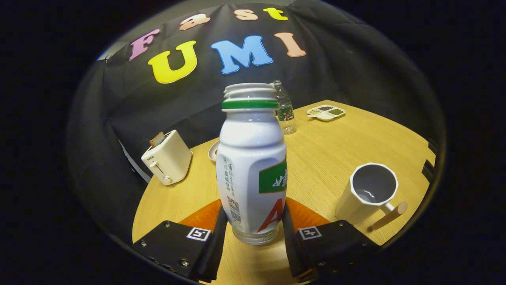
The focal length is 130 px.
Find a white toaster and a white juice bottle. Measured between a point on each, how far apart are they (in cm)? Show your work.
White toaster: pixel (168, 158), depth ≈ 35.2 cm
White juice bottle: pixel (252, 166), depth ≈ 7.4 cm
Difference in the image plane ≈ 29.9 cm
Depth difference = 35.2 - 7.4 = 27.8 cm
Distance = sqrt(difference in the image plane^2 + depth difference^2) = sqrt(29.9^2 + 27.8^2) = 40.8 cm
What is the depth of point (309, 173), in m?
0.266
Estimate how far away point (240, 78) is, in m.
0.659
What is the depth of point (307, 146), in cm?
36.9
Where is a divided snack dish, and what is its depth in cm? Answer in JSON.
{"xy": [326, 112], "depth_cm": 52.1}
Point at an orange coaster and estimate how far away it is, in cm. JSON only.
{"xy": [306, 215], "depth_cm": 8.9}
